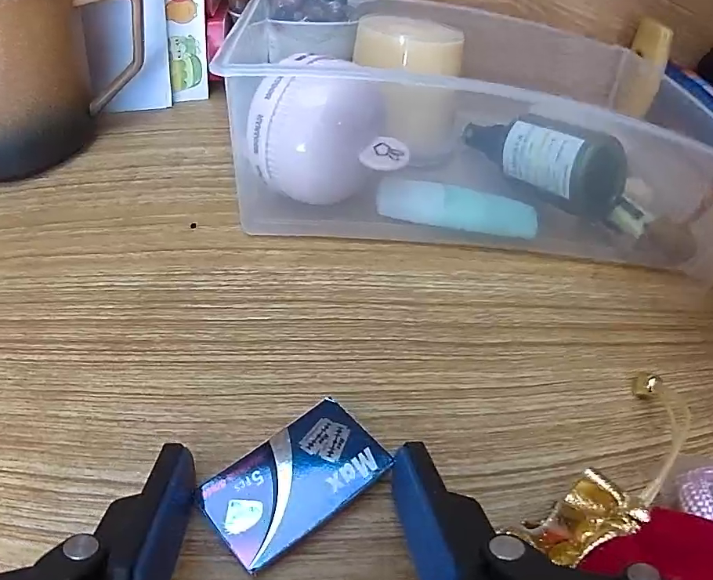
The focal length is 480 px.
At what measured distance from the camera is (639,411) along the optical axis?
0.15 m

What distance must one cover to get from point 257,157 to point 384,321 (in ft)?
0.24

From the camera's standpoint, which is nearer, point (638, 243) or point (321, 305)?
point (321, 305)

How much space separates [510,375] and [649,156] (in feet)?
0.35

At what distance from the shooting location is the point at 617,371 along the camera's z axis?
0.17 metres

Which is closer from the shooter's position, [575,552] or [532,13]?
[575,552]

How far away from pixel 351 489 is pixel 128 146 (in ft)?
0.72

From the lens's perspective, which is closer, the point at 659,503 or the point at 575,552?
the point at 575,552

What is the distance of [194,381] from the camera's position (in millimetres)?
140

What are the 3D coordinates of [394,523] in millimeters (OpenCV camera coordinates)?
(11, 61, 117)

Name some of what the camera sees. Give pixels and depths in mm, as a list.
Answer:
- box (294, 494): 112 mm

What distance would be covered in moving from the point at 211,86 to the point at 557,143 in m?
0.24

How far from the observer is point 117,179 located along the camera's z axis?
215 millimetres

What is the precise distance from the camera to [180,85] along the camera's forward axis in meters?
0.28

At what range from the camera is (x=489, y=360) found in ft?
0.53

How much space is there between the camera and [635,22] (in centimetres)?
36.6

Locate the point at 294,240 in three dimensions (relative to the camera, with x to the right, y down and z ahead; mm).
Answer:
(-25, -20, 194)

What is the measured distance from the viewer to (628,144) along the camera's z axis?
0.530ft
